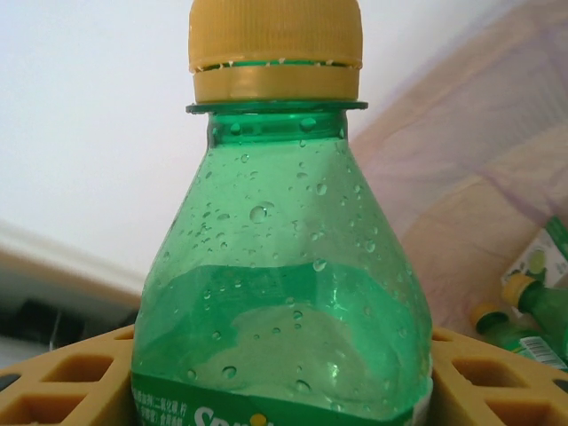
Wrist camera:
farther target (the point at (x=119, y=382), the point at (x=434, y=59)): The point at (x=434, y=59).
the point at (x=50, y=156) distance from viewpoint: 0.52 m.
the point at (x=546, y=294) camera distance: 0.29 m.
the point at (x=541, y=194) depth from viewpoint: 0.31 m.
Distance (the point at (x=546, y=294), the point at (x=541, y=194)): 0.09 m.
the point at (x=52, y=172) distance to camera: 0.54 m.
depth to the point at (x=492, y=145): 0.27 m.
